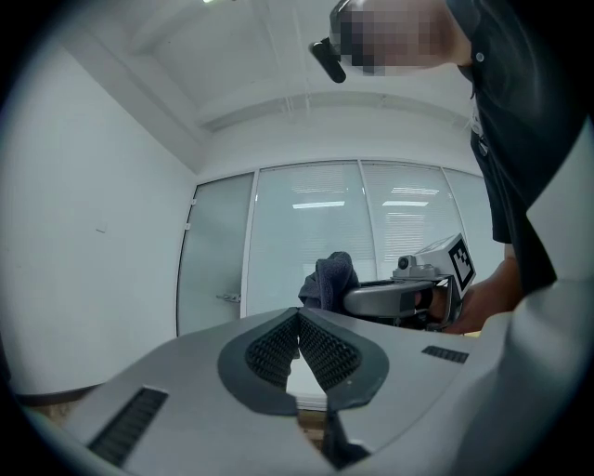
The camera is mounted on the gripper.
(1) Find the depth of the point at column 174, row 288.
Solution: Maybe 1.25 m.
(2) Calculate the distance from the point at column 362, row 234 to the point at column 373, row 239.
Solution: Around 0.10 m, point to point.
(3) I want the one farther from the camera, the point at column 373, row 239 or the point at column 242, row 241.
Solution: The point at column 242, row 241 lies farther out.
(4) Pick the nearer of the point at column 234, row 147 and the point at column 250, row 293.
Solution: The point at column 250, row 293 is nearer.
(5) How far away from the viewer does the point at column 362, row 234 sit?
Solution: Its depth is about 1.08 m.
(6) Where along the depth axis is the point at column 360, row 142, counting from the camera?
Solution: About 1.31 m from the camera.
